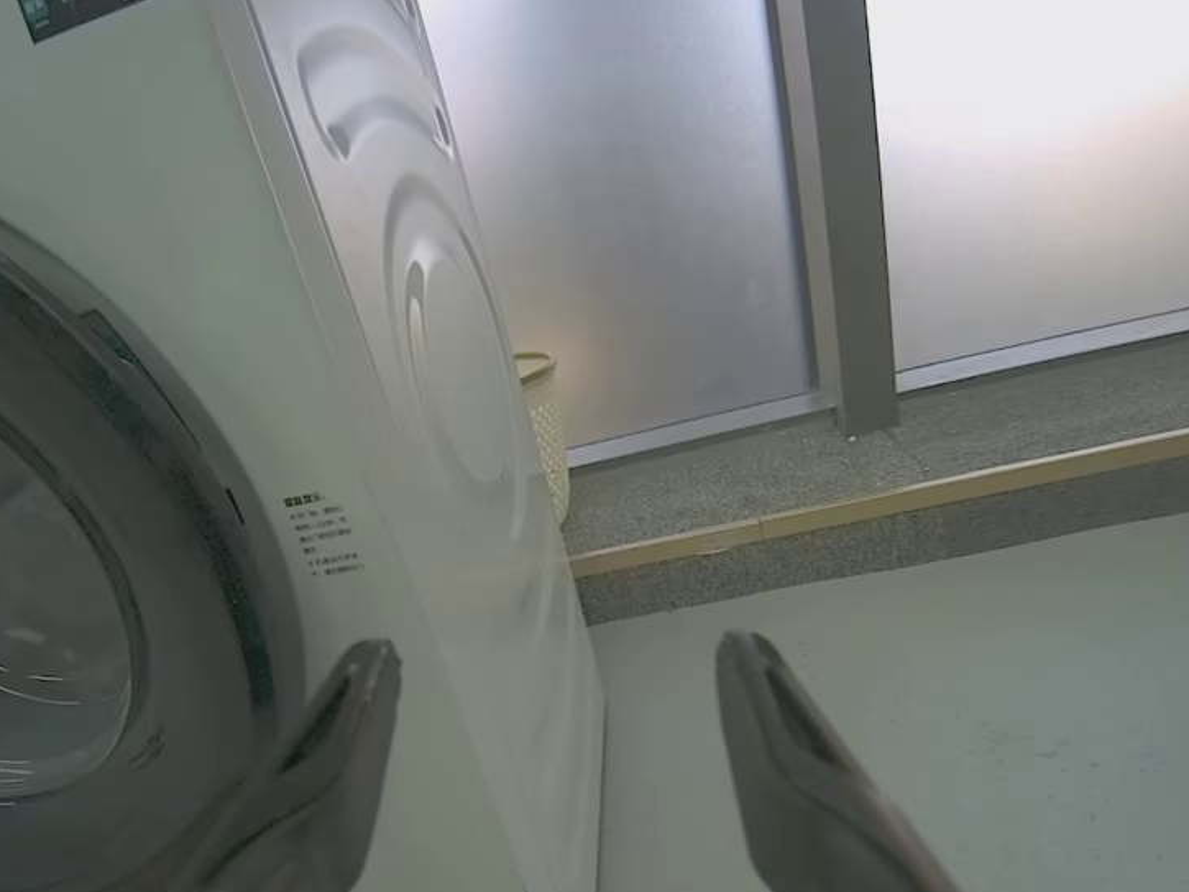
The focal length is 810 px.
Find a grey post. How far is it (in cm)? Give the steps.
Position in the image: (831, 188)
Opposite edges: (796, 198), (881, 190)
Span in pixels = sqrt((881 - 796)^2 + (198 - 190)^2) = 85 px
True span ≈ 11.6 cm
Depth = focal length * true span / span in pixels = 810 * 11.6 / 85 = 110.5 cm
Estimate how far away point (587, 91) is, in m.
1.154
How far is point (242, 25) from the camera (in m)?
0.351
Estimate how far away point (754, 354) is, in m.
1.318
